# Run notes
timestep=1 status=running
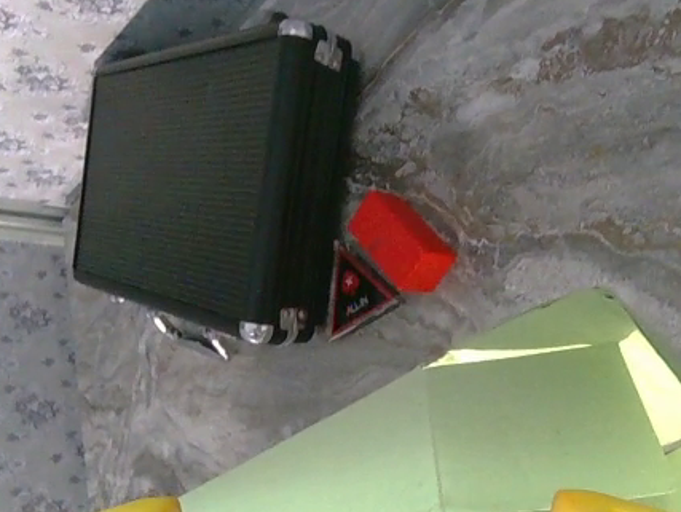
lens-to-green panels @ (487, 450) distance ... 5.3 in
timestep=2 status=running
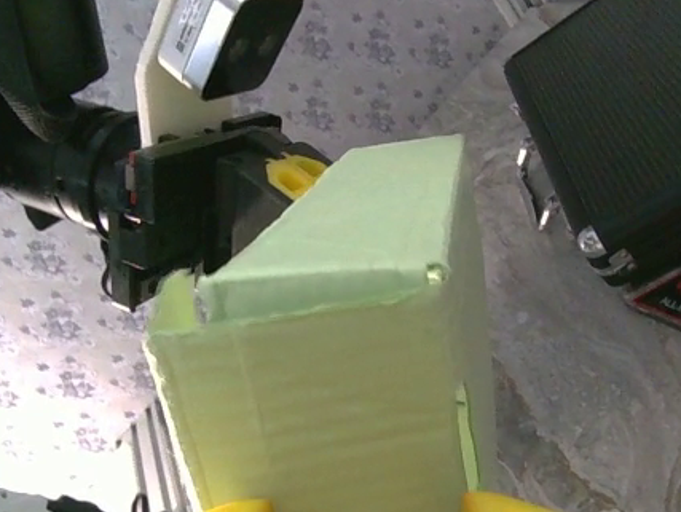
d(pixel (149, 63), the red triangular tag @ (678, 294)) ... 13.8 in
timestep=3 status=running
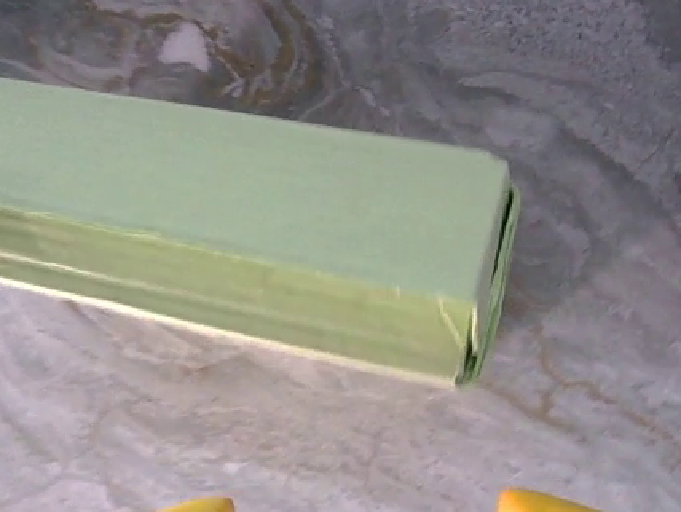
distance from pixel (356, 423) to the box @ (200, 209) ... 4.9 in
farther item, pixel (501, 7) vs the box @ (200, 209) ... pixel (501, 7)
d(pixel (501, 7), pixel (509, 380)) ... 5.3 in
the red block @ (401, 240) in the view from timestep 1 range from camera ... 13.9 in
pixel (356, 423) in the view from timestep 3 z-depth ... 9.0 in
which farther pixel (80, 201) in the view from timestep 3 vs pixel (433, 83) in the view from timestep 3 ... pixel (433, 83) in the view from timestep 3
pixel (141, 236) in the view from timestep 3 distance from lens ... 5.1 in
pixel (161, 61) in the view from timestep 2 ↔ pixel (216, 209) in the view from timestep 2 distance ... 2.3 in
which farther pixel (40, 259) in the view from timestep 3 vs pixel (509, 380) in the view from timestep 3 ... pixel (509, 380) in the view from timestep 3
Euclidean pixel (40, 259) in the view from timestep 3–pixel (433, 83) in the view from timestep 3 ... 5.8 in
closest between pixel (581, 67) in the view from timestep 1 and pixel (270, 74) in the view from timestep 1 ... pixel (581, 67) in the view from timestep 1
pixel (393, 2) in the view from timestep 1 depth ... 16.5 in
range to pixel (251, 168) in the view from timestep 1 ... 15.8 in
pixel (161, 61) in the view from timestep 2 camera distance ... 8.9 in
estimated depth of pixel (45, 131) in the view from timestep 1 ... 26.5 in
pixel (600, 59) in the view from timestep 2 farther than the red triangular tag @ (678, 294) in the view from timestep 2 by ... 4.6 in
